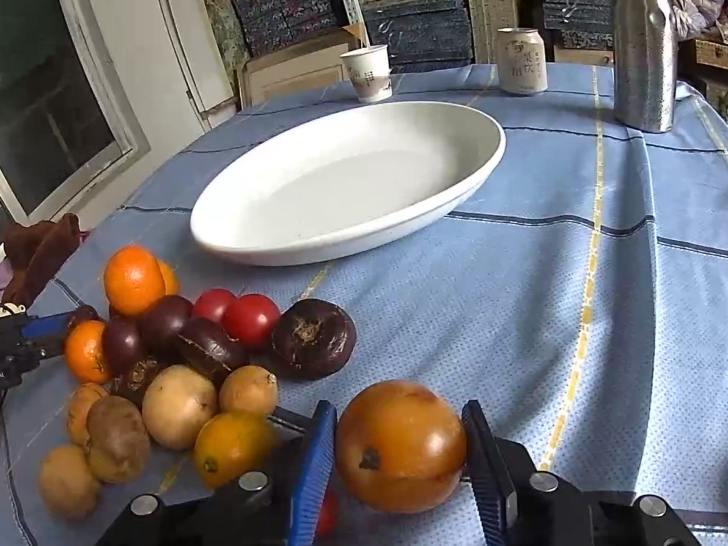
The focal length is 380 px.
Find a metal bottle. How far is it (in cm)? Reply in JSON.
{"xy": [643, 36], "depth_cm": 22.9}
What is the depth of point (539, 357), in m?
0.155
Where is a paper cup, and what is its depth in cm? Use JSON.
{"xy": [368, 74], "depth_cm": 46.4}
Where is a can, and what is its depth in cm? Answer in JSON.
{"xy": [522, 61], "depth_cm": 36.8}
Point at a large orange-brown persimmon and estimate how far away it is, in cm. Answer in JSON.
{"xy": [401, 446], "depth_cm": 9.9}
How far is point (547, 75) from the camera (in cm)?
43.3
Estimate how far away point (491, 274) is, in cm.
20.0
